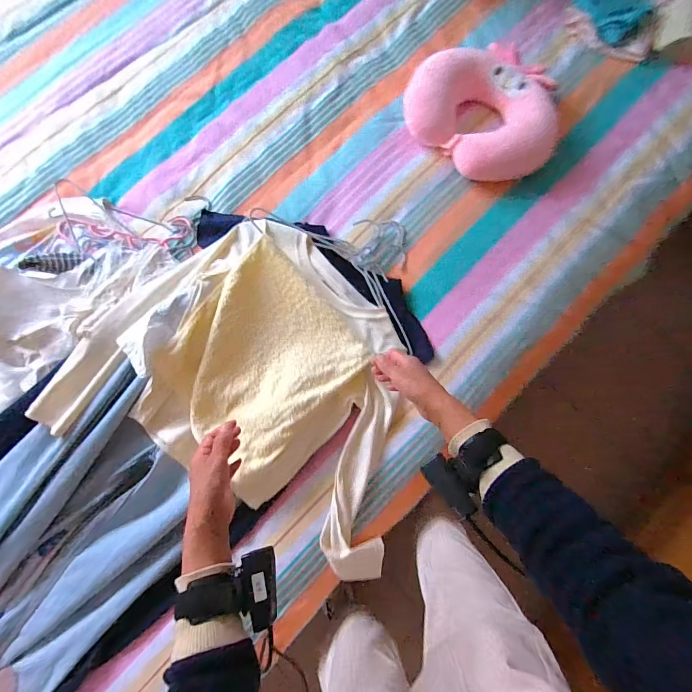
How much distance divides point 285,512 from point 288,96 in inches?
34.54

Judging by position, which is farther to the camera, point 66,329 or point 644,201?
point 644,201

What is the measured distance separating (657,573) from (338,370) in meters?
0.497

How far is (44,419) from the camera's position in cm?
60.9

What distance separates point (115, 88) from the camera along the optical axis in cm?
85.0

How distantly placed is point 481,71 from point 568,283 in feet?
1.576

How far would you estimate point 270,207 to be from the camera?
2.587 ft

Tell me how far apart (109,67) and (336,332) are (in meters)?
0.846

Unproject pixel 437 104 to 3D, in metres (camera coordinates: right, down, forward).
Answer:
(0.195, -0.518, 0.788)

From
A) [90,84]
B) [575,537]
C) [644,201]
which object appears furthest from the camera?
[90,84]

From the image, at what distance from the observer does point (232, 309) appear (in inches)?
26.36

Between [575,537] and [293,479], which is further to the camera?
[293,479]

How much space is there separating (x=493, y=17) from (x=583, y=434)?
930 millimetres

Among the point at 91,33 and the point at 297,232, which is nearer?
the point at 297,232

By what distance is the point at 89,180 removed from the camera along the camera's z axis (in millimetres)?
780

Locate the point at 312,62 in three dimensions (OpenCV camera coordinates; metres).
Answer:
(-0.076, -0.649, 0.843)

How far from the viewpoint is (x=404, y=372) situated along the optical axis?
47.7cm

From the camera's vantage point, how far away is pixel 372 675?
539mm

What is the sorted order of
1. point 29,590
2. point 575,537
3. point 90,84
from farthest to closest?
point 90,84, point 29,590, point 575,537

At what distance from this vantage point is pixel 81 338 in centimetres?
63.1

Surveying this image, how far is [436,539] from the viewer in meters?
0.655

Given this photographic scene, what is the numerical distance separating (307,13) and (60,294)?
2.774ft

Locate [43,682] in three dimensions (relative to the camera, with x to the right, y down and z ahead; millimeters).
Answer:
(-489, 544, 594)
